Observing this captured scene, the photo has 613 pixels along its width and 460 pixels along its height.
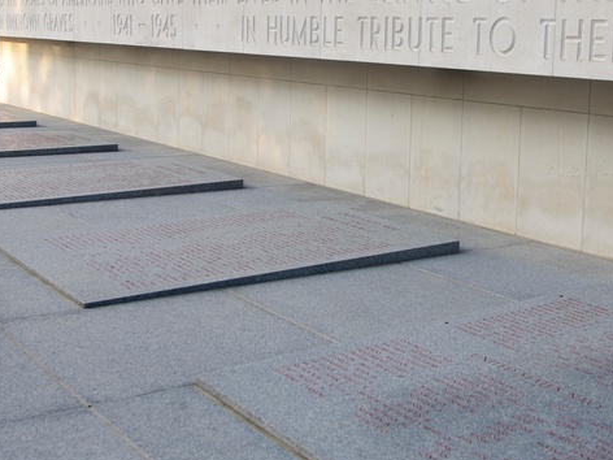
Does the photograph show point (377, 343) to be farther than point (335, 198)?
No

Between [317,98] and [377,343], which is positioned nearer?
[377,343]

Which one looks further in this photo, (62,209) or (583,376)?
(62,209)

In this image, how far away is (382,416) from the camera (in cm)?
509

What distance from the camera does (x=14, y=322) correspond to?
6.84 metres

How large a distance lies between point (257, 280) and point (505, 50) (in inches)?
118

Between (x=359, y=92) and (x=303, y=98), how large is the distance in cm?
134

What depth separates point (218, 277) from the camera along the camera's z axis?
25.7 ft

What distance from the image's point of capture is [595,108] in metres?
8.90

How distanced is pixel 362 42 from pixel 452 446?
21.6 ft

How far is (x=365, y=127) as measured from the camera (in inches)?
471

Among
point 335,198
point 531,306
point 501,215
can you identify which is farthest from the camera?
point 335,198

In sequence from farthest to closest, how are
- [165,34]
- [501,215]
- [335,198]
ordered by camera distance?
[165,34] > [335,198] > [501,215]

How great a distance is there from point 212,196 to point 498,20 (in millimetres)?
4335

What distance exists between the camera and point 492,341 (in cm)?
630

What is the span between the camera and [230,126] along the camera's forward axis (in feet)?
49.4

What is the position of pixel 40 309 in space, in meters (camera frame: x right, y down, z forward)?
(-1.82, 0.54, 7.13)

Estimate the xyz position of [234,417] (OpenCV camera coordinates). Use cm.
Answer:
(-36, 95, 523)

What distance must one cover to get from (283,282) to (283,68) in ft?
20.5

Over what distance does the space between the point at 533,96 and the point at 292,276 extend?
317 cm

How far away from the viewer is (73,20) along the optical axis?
18188 millimetres

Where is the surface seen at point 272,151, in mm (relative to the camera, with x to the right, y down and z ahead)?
(-473, -1090, 14014)

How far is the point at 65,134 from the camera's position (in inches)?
689
